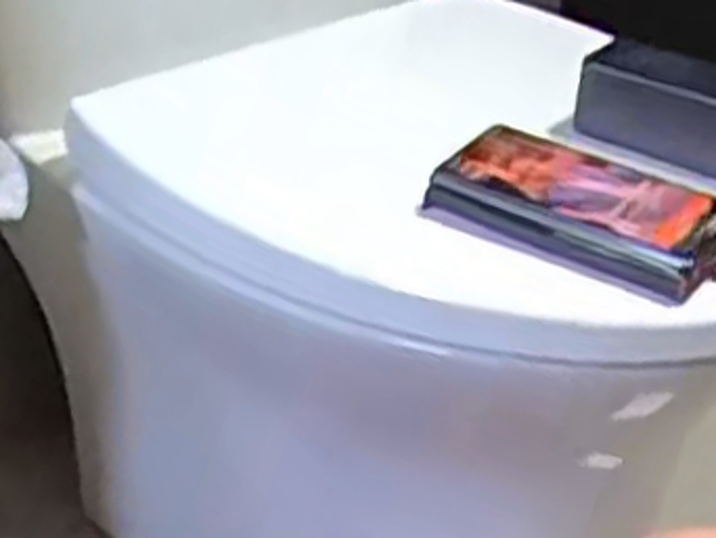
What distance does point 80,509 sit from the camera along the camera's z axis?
110.5cm

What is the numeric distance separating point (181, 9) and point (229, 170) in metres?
0.216

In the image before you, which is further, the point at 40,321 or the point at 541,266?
the point at 40,321

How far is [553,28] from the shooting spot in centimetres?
104.8

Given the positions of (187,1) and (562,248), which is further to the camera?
(187,1)

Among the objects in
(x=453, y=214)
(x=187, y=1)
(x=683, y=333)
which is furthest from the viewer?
(x=187, y=1)

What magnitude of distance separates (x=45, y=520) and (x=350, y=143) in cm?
40.3

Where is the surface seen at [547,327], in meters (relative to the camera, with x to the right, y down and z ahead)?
(0.096, 0.030, 0.691)

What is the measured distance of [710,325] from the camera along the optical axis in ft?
2.237

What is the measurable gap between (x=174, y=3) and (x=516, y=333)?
0.655 metres

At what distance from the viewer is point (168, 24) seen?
124.8cm

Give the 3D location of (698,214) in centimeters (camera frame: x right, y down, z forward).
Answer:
(17.7, -2.8, 71.7)

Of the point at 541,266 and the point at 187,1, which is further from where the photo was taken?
the point at 187,1

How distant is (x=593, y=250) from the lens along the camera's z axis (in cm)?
71.6

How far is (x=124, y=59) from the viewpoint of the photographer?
1.285 m

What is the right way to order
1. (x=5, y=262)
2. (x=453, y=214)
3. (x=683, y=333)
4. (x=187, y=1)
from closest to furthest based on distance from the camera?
(x=683, y=333)
(x=453, y=214)
(x=5, y=262)
(x=187, y=1)

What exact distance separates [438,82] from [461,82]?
1.9cm

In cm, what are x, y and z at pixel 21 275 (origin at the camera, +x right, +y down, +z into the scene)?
(-27.6, 0.5, 108.7)

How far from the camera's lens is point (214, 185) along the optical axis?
110.9 centimetres

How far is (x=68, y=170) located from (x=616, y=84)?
0.366 m

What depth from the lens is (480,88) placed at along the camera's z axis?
3.520ft

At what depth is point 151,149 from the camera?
1.083m

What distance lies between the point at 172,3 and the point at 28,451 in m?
0.432
